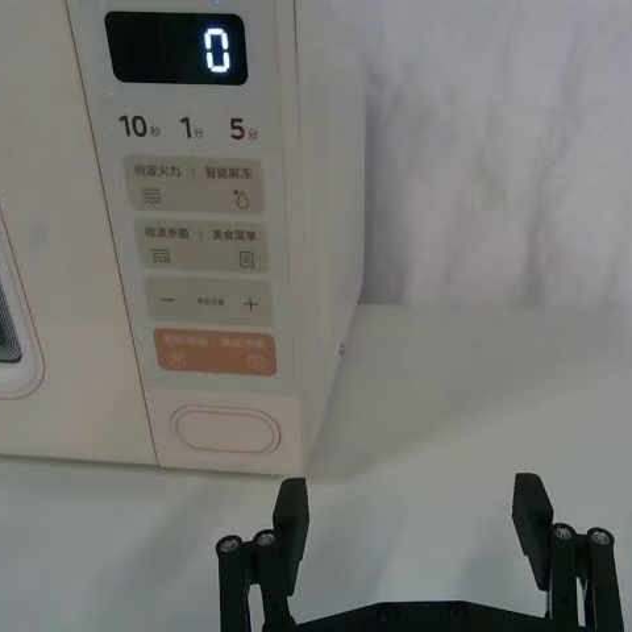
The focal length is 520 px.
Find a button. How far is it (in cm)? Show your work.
Pixel: (225, 429)
Edge pixels: (172, 426), (280, 433)
Span in pixels = √((280 - 172)² + (433 - 426)²) = 108 px
Physical span ≈ 5.7 cm
Depth = focal length × physical span / span in pixels = 520 × 5.7 / 108 = 27.4 cm
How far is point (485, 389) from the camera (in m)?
0.393
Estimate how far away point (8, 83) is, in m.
0.202
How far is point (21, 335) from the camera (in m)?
0.254
